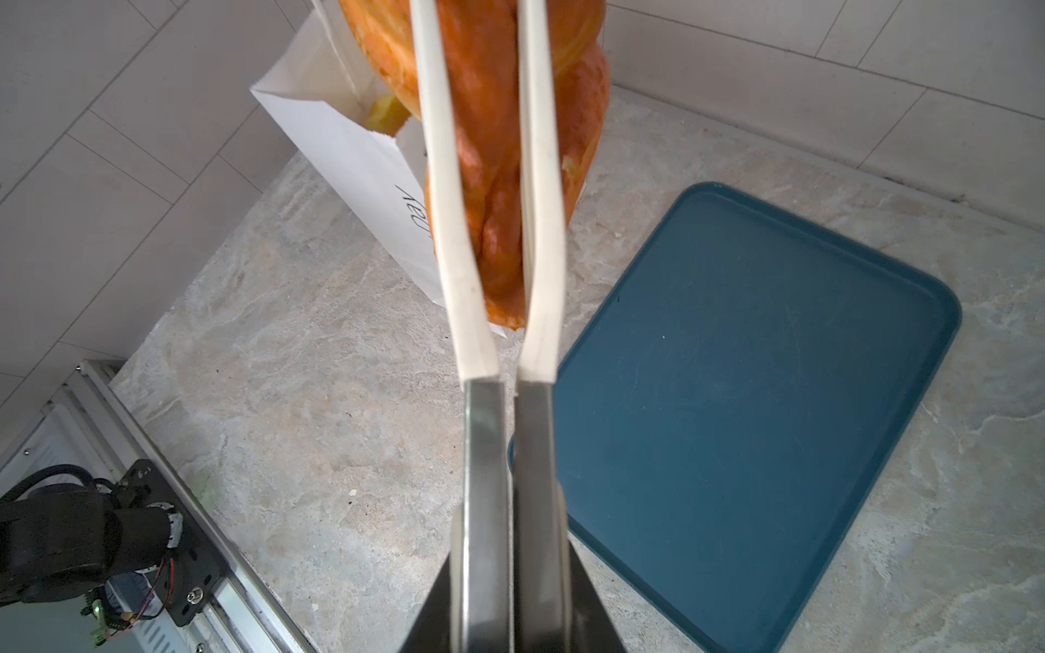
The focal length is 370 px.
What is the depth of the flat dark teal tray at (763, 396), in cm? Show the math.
Real size: about 38.3 cm
Opposite edges: (628, 583), (827, 229)
Size in the image = sqrt((827 - 628)^2 + (583 - 229)^2) = 406 px
Distance from the camera = focal length * real size / size in the image = 370 * 38.3 / 406 = 34.9 cm
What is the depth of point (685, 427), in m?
0.356
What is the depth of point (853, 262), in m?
0.366
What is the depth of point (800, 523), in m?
0.317
